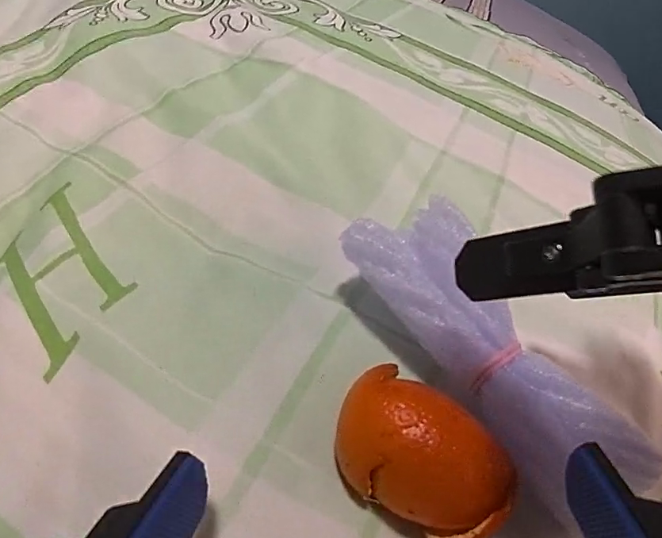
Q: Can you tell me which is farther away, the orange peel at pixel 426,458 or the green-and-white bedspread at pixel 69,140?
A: I think the green-and-white bedspread.
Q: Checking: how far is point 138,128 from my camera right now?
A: Maybe 25.5 centimeters.
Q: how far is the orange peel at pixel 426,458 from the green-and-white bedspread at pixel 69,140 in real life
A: 23.7 centimeters or so.
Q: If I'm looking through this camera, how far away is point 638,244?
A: Maybe 7.5 centimeters.
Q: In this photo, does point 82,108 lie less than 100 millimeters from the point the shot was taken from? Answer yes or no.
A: no
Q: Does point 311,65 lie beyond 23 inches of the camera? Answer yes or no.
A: no
